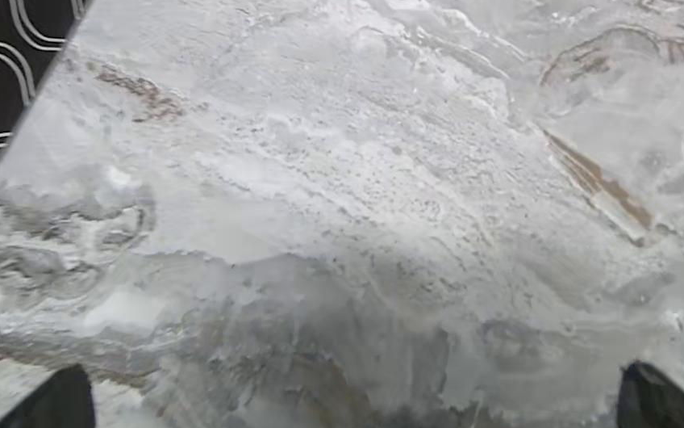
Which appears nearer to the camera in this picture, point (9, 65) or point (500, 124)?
point (500, 124)

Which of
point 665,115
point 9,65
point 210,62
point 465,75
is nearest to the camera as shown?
point 665,115

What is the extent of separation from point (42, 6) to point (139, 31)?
129 millimetres

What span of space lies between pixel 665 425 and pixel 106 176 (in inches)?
9.72

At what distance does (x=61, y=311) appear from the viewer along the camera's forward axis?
9.38 inches

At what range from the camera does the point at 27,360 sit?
232 millimetres

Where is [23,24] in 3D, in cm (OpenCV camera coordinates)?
(-22.5, -12.7, 37.4)

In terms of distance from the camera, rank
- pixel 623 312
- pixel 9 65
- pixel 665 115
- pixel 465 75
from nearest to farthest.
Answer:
pixel 623 312 → pixel 665 115 → pixel 465 75 → pixel 9 65

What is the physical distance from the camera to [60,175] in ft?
0.905

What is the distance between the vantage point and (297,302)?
21.0 cm

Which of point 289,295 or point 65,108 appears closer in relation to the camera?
point 289,295

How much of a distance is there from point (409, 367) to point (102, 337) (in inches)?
4.79

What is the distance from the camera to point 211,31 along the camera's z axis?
0.977 ft

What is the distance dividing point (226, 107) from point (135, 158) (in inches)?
1.92

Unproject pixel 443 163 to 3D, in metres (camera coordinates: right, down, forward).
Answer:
(0.041, -0.021, 0.217)

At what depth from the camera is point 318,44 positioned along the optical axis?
0.268 m

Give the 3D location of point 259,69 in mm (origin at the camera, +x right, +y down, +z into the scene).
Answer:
(-42, -71, 272)

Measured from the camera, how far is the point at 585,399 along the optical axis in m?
0.169

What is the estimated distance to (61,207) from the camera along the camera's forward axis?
0.265 metres

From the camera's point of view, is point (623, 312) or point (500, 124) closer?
point (623, 312)

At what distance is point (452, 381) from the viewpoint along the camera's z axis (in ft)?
0.599

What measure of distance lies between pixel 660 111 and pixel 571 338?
0.297 feet
